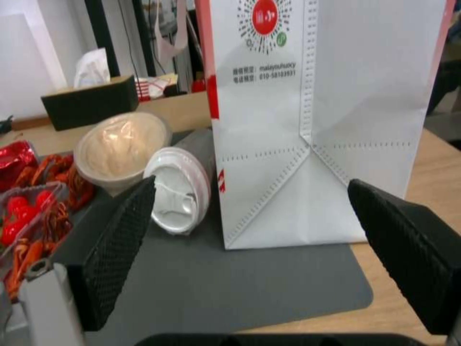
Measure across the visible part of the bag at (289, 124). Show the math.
True span ≈ 19.5 cm
Edge pixels: (212, 124), (423, 124)
Apparent span = 423 − 212 = 211 px
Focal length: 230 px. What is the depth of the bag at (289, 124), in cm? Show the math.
Depth = focal length × true span ÷ apparent span = 230 × 19.5 ÷ 211 = 21.3 cm
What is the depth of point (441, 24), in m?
0.177
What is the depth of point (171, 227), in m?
0.301
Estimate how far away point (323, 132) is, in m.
0.229
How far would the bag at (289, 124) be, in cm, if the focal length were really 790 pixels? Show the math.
Depth = focal length × true span ÷ apparent span = 790 × 19.5 ÷ 211 = 73.0 cm
